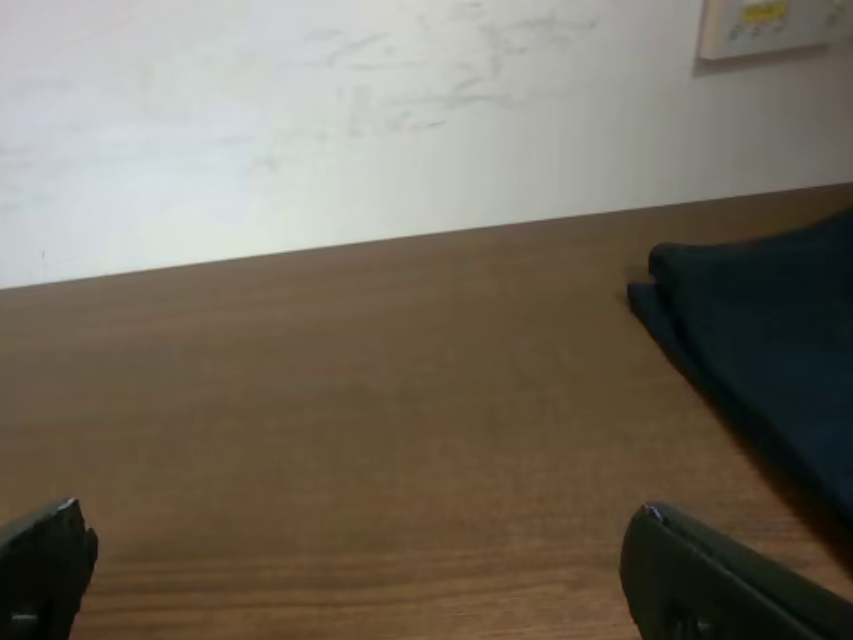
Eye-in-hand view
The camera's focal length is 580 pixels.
the navy cloth at pixel (x=807, y=354) lateral offset from the fingertips (inches; count right as positive) ... 11
forward reach from the gripper tips to the navy cloth at pixel (x=807, y=354) (inches) ... 9
